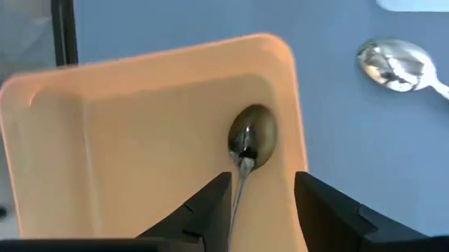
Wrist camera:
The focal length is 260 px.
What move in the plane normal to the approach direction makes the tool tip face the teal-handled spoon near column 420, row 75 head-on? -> Just 5.1 inches to the right and 1.4 inches up.
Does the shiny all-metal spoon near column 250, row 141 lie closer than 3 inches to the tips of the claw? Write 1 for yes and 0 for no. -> 0
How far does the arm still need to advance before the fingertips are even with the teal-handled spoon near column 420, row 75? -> That'd be 4.5 inches.
